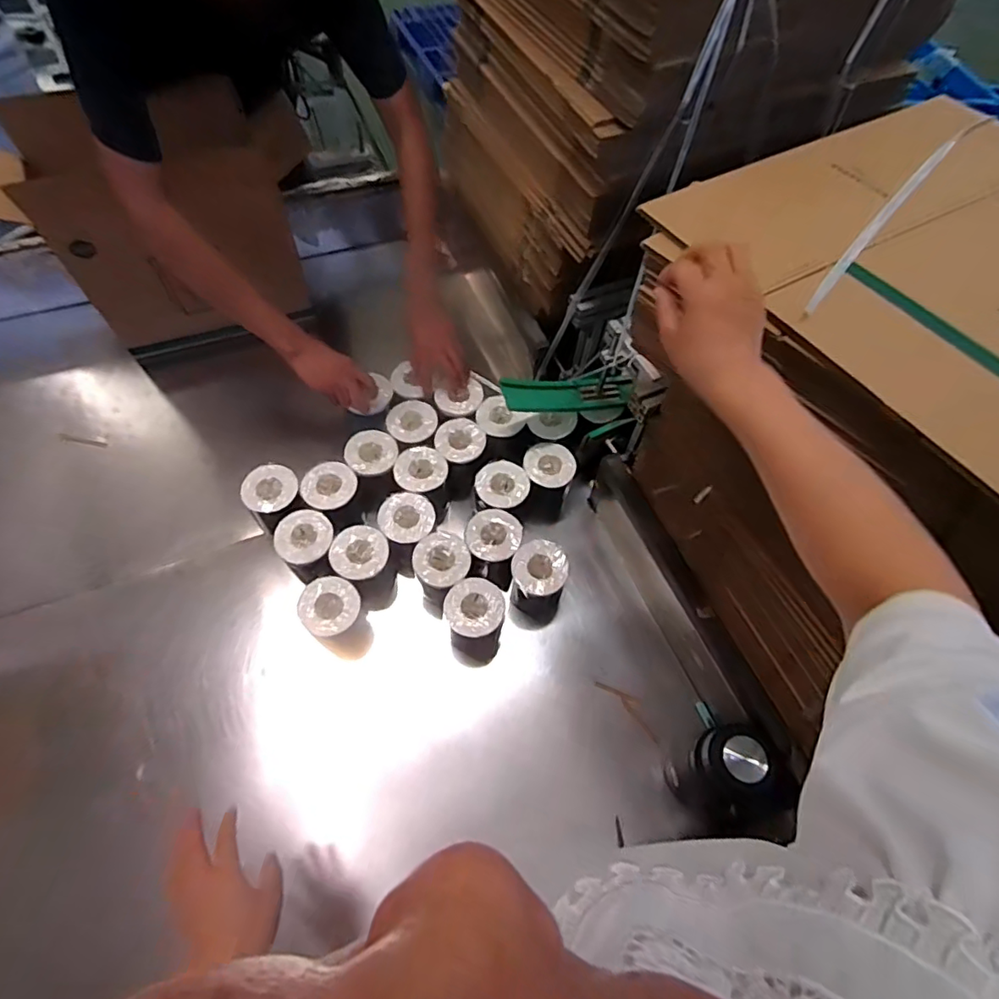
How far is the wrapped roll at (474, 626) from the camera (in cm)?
96.6
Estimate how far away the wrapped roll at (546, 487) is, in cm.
109.9
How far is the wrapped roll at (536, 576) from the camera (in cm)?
99.6
